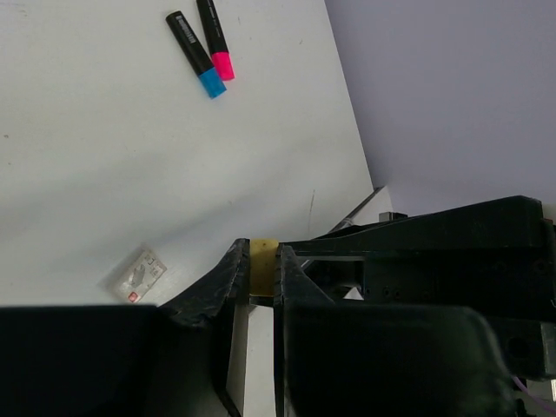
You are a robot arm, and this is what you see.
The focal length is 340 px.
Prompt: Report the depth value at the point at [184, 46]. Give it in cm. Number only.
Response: 40.7

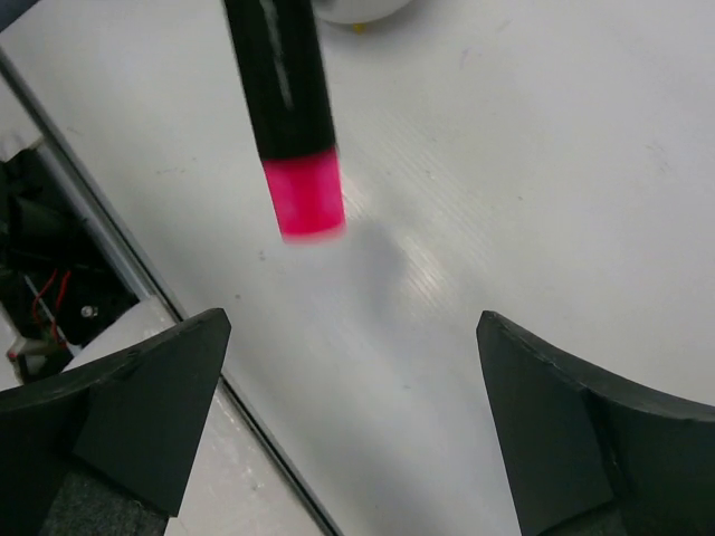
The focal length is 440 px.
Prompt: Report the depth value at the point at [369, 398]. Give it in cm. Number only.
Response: 34.9

